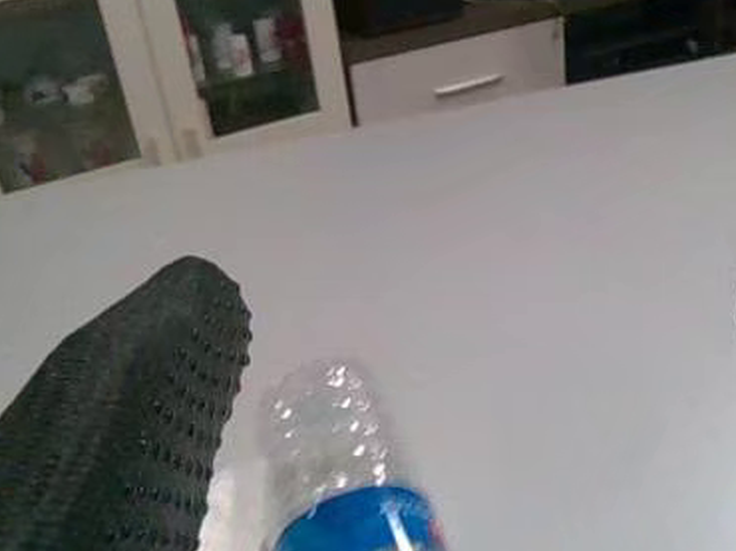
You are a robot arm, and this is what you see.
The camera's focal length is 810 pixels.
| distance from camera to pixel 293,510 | 237 mm |
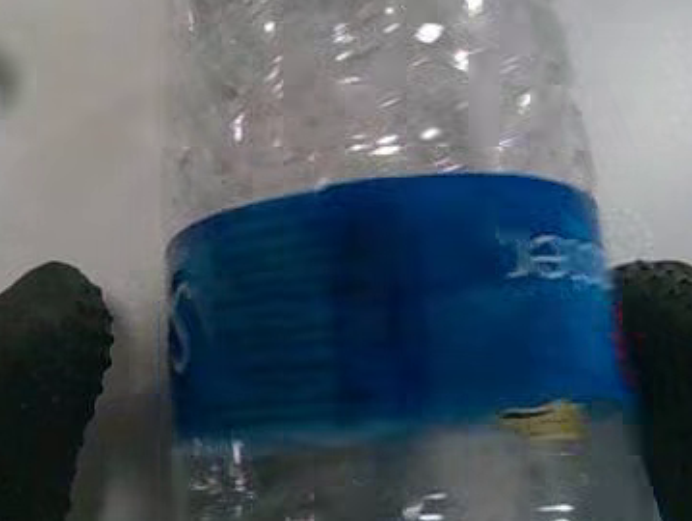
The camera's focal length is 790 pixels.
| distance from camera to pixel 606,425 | 78 mm |
